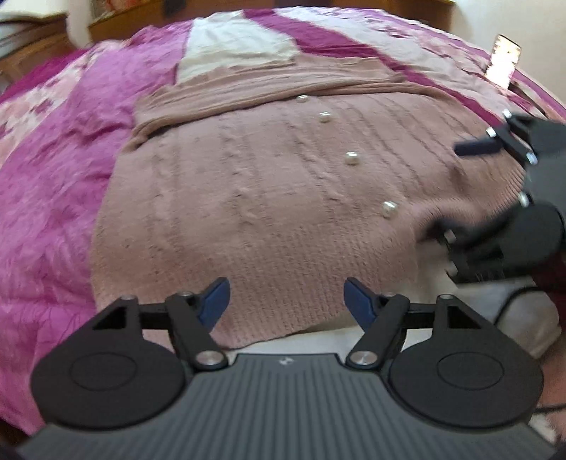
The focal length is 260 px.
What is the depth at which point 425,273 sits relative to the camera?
18.3cm

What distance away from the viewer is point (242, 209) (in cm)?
19.6

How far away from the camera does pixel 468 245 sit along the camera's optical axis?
15.0 centimetres

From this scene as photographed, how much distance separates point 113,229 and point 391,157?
0.256 meters

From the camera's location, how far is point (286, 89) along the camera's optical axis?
32.4 centimetres

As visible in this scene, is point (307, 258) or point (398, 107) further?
point (398, 107)

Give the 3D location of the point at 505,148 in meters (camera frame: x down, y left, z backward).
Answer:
(-0.060, -0.183, -0.158)

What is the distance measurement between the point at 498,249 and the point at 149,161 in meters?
0.298

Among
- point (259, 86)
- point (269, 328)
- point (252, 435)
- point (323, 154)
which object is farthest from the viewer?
point (259, 86)

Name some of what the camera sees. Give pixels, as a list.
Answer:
- magenta patchwork bedspread [53, 198]

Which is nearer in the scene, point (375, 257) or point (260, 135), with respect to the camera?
point (375, 257)

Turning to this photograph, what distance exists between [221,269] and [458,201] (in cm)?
21.4

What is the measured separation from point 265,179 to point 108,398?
7.57 inches

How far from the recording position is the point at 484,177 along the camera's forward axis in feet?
0.734

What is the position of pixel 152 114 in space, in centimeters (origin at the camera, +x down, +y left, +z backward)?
(-14.6, 18.8, -31.4)

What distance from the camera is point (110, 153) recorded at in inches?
10.35

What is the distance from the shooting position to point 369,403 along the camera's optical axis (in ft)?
0.144

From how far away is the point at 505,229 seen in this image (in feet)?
0.419
